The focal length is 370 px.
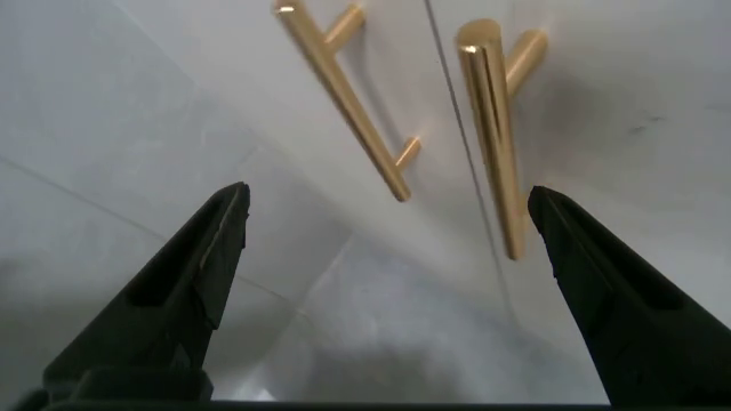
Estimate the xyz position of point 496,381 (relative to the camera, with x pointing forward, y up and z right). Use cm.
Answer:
(66.7, -32.3, 23.5)

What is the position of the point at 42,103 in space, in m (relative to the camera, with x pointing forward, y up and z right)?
(0.420, 0.114, -0.368)

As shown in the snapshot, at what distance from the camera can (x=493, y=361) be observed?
2.238 ft

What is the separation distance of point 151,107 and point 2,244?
243mm

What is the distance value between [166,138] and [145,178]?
0.06 meters

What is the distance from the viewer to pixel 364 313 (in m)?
0.82

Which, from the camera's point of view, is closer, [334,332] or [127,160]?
[127,160]

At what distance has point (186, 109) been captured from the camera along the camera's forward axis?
52.3cm

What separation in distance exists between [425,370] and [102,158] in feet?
2.13

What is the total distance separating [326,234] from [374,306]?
0.19 metres

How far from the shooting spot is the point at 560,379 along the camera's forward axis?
2.068ft

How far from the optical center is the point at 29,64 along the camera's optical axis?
0.40 meters

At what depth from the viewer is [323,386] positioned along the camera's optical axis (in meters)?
0.80

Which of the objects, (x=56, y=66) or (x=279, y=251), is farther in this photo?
(x=279, y=251)

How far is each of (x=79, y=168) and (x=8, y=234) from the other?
0.367 ft

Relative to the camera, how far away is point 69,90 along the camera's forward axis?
429 millimetres

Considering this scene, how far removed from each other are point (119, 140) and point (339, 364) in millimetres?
601

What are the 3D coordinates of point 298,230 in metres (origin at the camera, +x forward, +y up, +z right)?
(0.763, -0.055, -0.137)

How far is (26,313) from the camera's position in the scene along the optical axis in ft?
1.66

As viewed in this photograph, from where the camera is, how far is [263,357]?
2.826 ft
